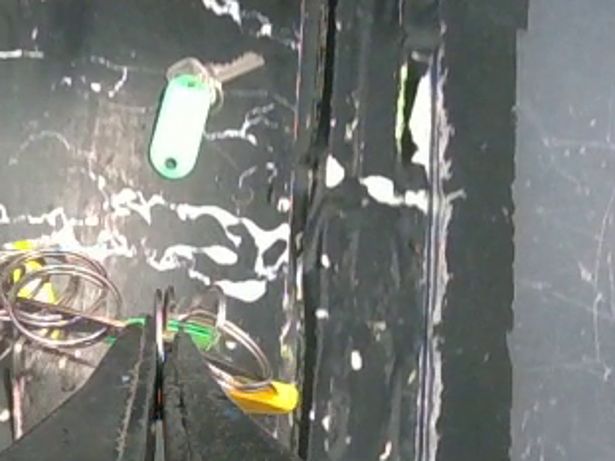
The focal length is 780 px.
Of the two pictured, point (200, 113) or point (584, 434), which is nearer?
point (200, 113)

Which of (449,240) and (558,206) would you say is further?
(558,206)

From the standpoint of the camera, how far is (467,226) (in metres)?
0.43

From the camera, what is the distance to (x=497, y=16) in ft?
1.55

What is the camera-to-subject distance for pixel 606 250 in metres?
0.49

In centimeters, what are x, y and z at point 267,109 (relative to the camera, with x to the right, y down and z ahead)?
(-2.0, -5.9, 38.7)

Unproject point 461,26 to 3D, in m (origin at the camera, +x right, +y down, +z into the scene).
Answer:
(0.084, -0.114, 0.458)

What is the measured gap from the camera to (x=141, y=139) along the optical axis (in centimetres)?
35.0

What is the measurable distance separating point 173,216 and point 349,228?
0.314ft

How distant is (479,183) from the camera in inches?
17.51

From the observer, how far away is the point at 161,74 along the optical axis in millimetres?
361

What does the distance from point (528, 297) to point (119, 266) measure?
232 millimetres

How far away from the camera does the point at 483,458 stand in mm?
415

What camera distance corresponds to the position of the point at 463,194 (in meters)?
0.44

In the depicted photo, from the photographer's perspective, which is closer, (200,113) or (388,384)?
(200,113)

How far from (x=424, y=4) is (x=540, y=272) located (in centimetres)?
16.1

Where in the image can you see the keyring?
[20, 305]
